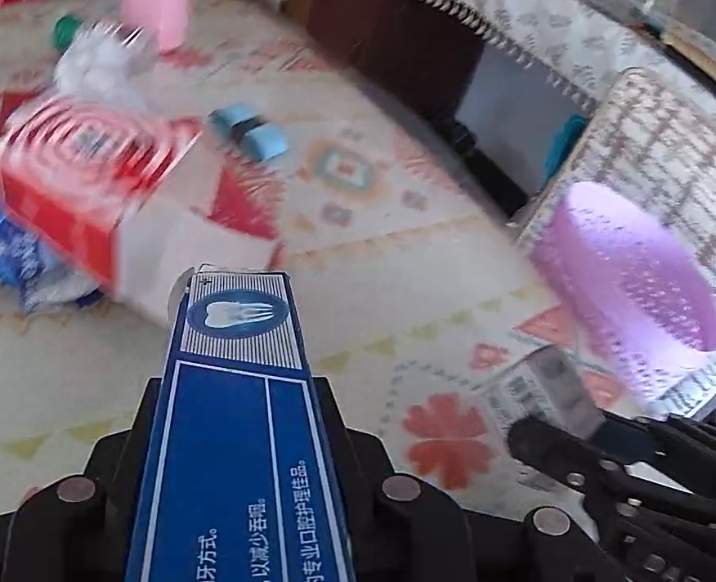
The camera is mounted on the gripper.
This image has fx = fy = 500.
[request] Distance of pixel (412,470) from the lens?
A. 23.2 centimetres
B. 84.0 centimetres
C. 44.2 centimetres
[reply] A. 23.2 centimetres
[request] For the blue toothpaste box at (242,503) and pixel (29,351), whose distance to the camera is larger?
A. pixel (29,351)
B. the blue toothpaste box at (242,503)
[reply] A. pixel (29,351)
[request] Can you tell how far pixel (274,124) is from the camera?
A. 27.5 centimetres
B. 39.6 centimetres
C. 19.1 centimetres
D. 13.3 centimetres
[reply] B. 39.6 centimetres
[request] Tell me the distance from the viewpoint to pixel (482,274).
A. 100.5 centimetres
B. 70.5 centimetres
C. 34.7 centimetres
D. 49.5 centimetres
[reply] C. 34.7 centimetres
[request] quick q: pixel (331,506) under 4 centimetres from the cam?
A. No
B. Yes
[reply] A. No
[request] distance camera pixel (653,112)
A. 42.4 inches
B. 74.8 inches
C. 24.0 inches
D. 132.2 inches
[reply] C. 24.0 inches
